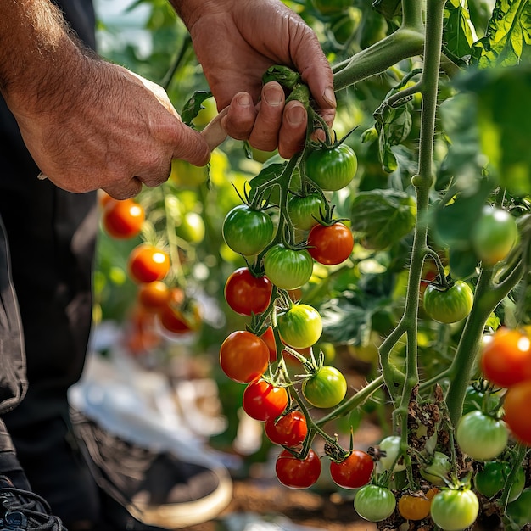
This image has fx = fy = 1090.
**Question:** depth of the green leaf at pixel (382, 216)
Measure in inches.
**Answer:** The camera is separated from the green leaf at pixel (382, 216) by 29.8 inches.

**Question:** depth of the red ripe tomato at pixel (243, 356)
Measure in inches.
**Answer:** The camera is separated from the red ripe tomato at pixel (243, 356) by 24.5 inches.

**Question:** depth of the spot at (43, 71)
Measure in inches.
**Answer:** The camera is separated from the spot at (43, 71) by 26.6 inches.

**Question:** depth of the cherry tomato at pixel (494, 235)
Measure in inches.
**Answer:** The camera is separated from the cherry tomato at pixel (494, 235) by 18.7 inches.

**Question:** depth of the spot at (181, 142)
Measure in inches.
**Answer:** The camera is separated from the spot at (181, 142) by 27.4 inches.

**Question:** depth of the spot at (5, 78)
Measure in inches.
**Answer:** The camera is separated from the spot at (5, 78) by 26.9 inches.

